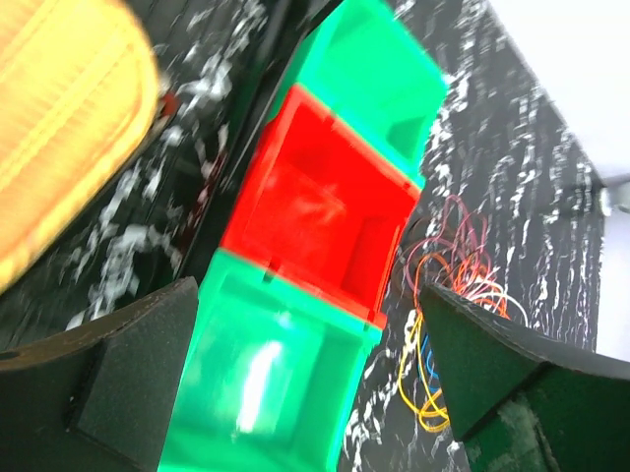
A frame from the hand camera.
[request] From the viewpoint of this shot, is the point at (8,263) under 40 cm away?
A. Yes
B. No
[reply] A. Yes
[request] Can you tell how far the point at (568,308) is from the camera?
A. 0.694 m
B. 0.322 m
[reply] A. 0.694 m
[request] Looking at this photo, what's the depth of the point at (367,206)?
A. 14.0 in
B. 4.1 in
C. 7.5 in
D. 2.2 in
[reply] A. 14.0 in
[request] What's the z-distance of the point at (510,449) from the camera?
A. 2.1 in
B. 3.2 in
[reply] B. 3.2 in
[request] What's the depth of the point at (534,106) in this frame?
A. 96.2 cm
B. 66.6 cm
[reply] B. 66.6 cm
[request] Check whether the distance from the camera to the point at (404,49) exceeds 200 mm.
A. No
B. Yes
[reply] B. Yes
